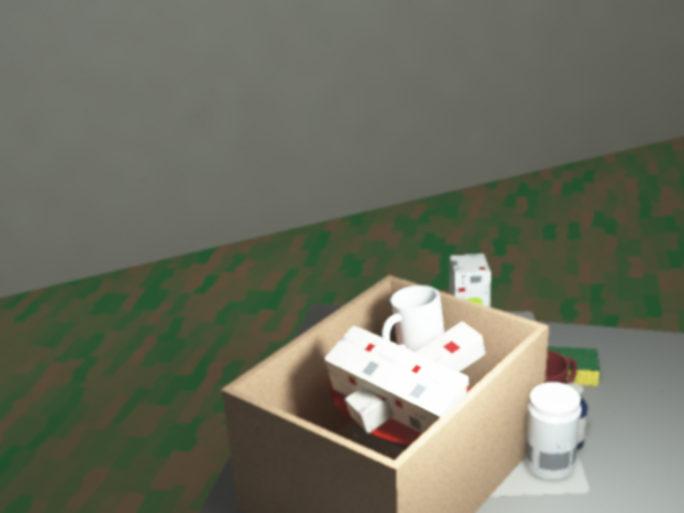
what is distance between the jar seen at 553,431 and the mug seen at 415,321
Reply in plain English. Roughly 0.3 meters.
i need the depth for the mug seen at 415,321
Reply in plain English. It's about 1.4 meters away.
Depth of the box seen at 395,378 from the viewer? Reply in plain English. I'd estimate 1.3 meters.
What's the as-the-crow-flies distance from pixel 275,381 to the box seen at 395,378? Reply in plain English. approx 0.2 meters
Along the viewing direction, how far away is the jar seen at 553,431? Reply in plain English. It's 1.4 meters away.
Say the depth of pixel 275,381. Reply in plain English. Estimated at 1.4 meters.
